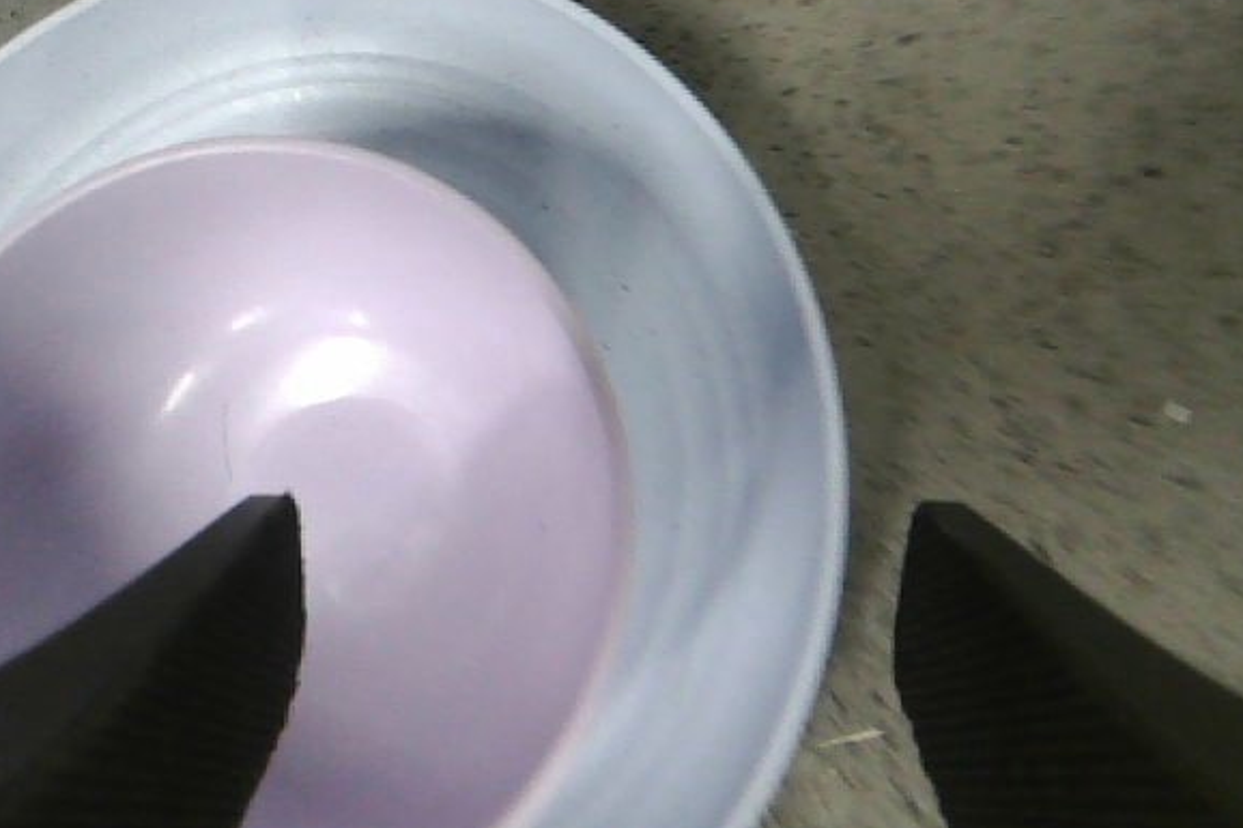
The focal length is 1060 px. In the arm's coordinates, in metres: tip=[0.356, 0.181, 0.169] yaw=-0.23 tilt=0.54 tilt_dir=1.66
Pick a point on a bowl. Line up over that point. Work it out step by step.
Bowl: at (353, 474)
Going straight down, the gripper lands at: (686, 526)
Offset right in the image: about -0.068 m
Offset up in the image: about 0.008 m
Image right, in the arm's axes = (cos(yaw), sin(yaw)) = (cos(-0.23), sin(-0.23)) = (0.974, -0.228)
Image up, in the arm's axes = (-sin(yaw), cos(yaw)) = (0.228, 0.974)
Move = offset right * image right + offset up * image up = -0.068 * (0.974, -0.228) + 0.008 * (0.228, 0.974) = (-0.064, 0.023) m
Goal = tip + move = (0.356, 0.181) + (-0.064, 0.023) = (0.292, 0.204) m
Distance to move = sqrt((-0.064)^2 + 0.023^2) = 0.068 m
Lined up before moving (within 0.02 m)? 0.068 >= 0.02, so no
